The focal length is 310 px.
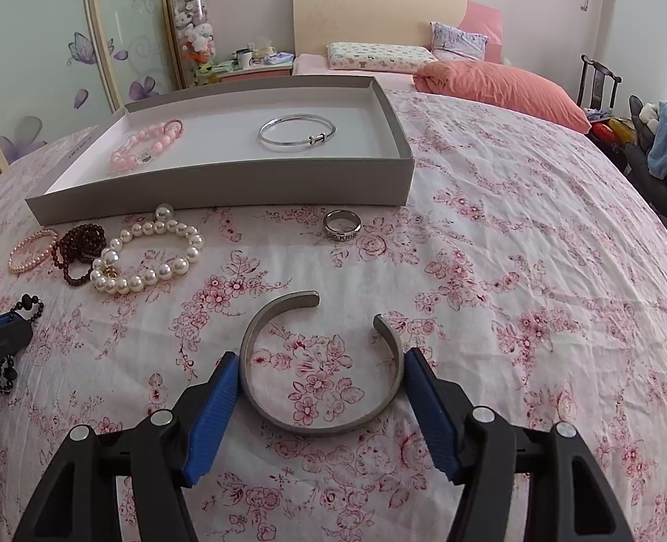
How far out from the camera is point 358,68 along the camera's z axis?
1.428 metres

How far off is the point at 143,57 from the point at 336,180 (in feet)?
6.483

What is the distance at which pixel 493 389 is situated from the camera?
0.113m

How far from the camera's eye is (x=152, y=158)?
0.785ft

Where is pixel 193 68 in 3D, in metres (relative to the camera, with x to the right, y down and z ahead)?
(-0.943, -1.398, 1.589)

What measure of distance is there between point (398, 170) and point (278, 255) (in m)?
0.083

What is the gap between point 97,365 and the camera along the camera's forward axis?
11.4 cm

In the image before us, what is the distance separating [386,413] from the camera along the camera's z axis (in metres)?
0.109

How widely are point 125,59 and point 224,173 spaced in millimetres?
1773

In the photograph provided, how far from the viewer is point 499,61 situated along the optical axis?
1589mm

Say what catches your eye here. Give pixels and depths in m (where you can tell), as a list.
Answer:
- thin silver bangle (296,131)
- open silver cuff (318,363): 0.123 m
- grey tray (224,190): 0.175 m

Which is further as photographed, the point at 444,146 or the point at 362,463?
the point at 444,146

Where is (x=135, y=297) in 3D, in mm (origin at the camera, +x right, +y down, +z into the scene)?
(-109, 14, 142)

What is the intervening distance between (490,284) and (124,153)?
1.116 ft

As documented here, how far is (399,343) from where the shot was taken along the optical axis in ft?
0.405

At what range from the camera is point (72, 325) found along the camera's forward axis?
0.127 m

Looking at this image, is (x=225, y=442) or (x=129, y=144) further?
(x=129, y=144)

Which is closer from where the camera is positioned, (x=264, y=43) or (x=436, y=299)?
(x=436, y=299)
